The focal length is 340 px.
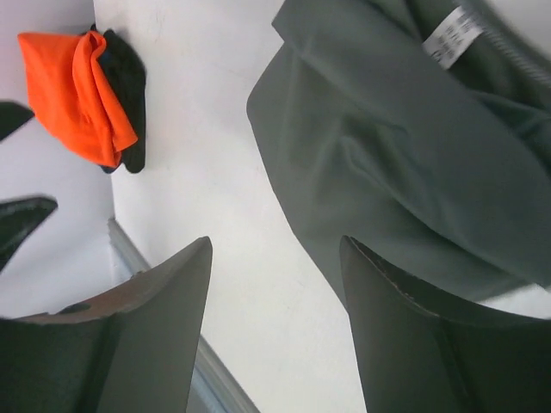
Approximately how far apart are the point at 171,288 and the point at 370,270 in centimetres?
6.0

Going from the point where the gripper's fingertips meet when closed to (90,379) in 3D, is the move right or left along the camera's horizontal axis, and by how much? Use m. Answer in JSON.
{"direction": "left", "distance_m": 0.031}

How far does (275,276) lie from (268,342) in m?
0.10

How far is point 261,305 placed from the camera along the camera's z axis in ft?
1.35

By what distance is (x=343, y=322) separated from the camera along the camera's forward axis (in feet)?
1.02

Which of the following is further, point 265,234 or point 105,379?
point 265,234

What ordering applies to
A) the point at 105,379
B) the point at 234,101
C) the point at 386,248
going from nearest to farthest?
1. the point at 105,379
2. the point at 386,248
3. the point at 234,101

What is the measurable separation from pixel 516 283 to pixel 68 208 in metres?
0.90

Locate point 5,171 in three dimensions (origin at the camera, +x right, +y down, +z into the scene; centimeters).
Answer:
(-55.6, -8.0, 68.3)

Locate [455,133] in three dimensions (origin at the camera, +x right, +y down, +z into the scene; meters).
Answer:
(0.086, -0.037, 0.160)

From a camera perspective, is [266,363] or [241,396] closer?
[266,363]

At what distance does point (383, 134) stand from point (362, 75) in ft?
0.13

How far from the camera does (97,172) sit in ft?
2.65

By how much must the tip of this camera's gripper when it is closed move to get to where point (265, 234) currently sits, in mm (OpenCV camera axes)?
(-10, 8, 220)

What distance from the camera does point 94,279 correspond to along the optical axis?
0.96 meters

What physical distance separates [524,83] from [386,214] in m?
0.10

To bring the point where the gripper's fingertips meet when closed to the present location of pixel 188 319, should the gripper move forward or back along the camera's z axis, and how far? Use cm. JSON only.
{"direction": "back", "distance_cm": 3.9}

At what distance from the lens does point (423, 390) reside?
6.9 centimetres

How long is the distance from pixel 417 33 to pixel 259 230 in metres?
0.24

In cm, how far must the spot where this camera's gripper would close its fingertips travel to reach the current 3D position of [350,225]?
9.2

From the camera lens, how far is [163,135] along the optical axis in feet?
1.67

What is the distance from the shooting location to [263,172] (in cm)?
34.6

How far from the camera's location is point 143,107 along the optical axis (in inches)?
20.90

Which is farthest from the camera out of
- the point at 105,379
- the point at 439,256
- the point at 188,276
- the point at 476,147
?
the point at 439,256

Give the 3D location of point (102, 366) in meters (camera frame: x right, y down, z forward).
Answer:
(-0.031, 0.027, 0.058)

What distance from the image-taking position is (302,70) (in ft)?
0.76
